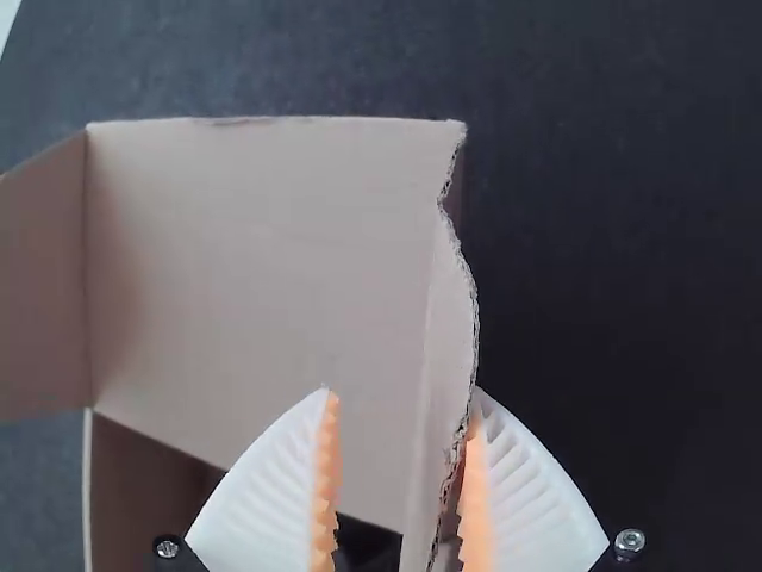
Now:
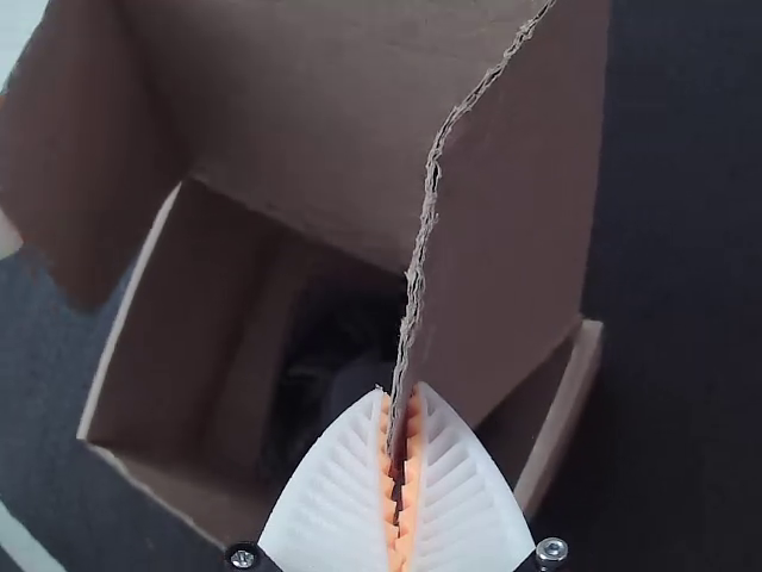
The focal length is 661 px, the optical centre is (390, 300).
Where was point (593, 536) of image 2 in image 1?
out of view
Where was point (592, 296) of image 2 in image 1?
hidden
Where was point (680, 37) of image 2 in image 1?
[559, 87]
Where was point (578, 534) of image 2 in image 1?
out of view
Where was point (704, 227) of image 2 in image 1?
[608, 328]
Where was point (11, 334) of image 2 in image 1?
[29, 496]
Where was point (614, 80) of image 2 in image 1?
[489, 168]
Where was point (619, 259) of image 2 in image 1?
[519, 383]
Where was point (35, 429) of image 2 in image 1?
out of view
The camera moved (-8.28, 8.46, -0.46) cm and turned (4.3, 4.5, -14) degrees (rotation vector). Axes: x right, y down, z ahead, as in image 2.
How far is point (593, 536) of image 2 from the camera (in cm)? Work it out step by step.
In image 1: out of view, so can't triangulate
Depth by eye ~ 25.7 cm
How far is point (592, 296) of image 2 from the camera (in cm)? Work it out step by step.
In image 1: hidden, so can't triangulate
Depth by eye ~ 28.2 cm
